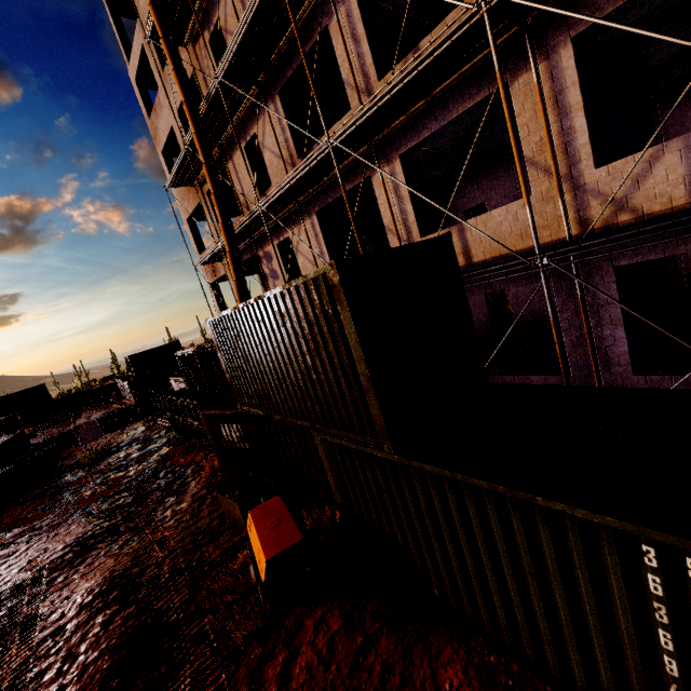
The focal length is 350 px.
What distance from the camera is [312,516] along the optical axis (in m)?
8.02

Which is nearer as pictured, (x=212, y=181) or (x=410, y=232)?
(x=410, y=232)

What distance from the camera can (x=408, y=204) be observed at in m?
9.30

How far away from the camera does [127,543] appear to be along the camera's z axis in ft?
31.8

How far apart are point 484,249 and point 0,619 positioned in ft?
47.2

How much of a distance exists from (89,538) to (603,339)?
1479 centimetres

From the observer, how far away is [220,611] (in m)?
6.21

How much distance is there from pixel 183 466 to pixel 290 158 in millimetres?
12722

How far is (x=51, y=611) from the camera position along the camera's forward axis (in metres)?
7.68

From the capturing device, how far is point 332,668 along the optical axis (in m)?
4.78

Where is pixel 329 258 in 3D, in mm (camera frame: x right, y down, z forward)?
(-564, -3131, 12445)

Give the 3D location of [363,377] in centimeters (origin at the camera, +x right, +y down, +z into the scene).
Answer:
(23, 42, 454)

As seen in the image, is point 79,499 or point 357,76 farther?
point 79,499

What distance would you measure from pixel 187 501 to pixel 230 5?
54.8ft

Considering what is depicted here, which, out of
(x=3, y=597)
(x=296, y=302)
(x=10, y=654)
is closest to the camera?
(x=296, y=302)

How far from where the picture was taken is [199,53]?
14.2 metres

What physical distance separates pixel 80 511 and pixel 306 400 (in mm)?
12709

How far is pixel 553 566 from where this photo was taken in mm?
3193

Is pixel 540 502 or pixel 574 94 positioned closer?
pixel 540 502

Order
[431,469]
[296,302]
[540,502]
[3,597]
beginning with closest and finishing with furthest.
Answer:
1. [540,502]
2. [431,469]
3. [296,302]
4. [3,597]

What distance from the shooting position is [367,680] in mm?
4496

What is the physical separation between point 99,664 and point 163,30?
53.8 ft

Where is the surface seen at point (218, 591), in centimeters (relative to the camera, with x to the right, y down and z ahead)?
(-246, 476, 669)
